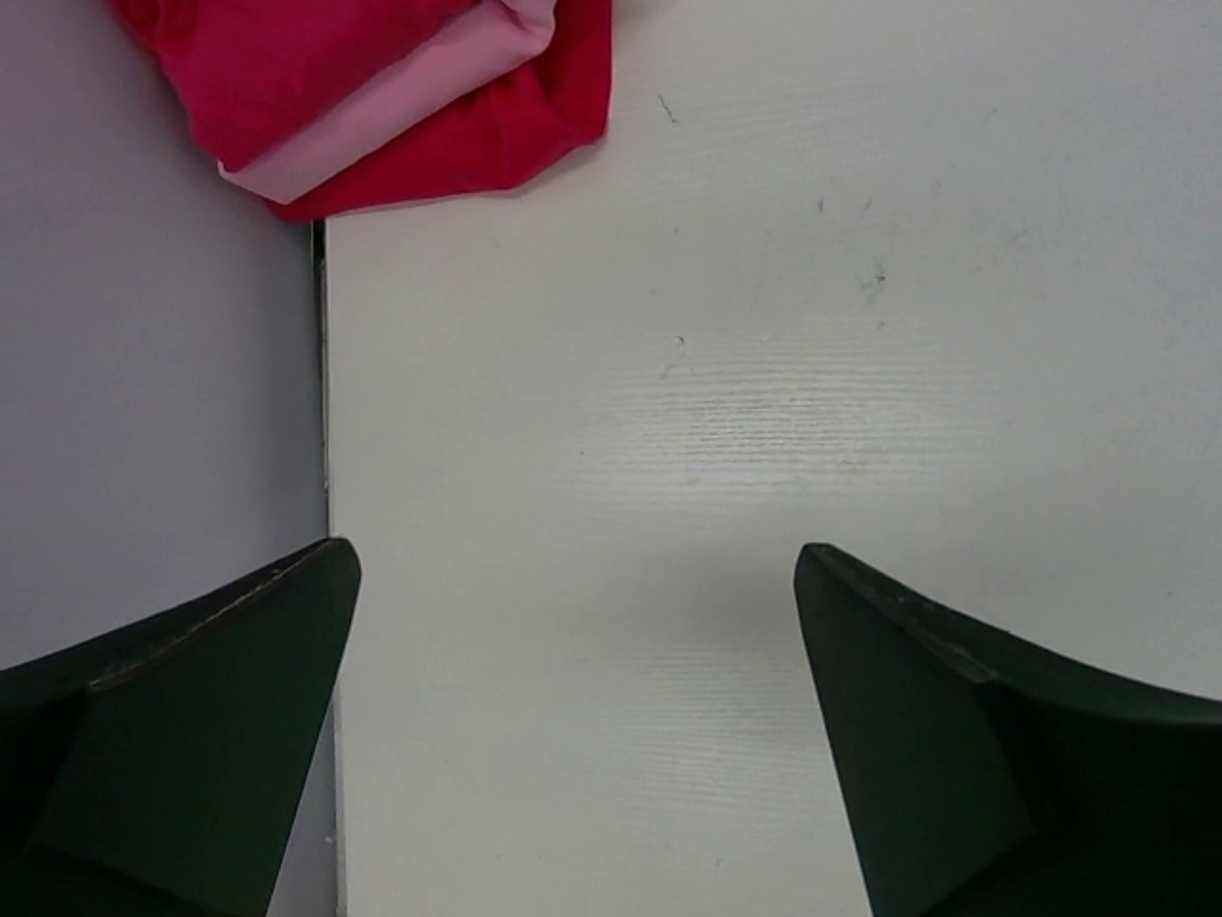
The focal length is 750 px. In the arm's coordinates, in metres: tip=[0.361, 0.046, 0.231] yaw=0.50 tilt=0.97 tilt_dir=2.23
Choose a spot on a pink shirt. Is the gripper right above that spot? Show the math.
Pink shirt: pixel (493, 37)
Going straight down, the gripper lands at: (690, 537)
Error right in the image: about -0.079 m
Error up in the image: about 0.219 m
Image right, in the arm's axes = (cos(yaw), sin(yaw)) = (cos(0.50), sin(0.50)) = (0.878, 0.479)
Image up, in the arm's axes = (-sin(yaw), cos(yaw)) = (-0.479, 0.878)
Move = error right * image right + error up * image up = -0.079 * (0.878, 0.479) + 0.219 * (-0.479, 0.878) = (-0.174, 0.154) m
New position = tip + move = (0.361, 0.046) + (-0.174, 0.154) = (0.187, 0.200) m
Length of the move = sqrt((-0.174)^2 + 0.154^2) = 0.232 m
Lined up (within 0.02 m)? 0.232 >= 0.02, so no
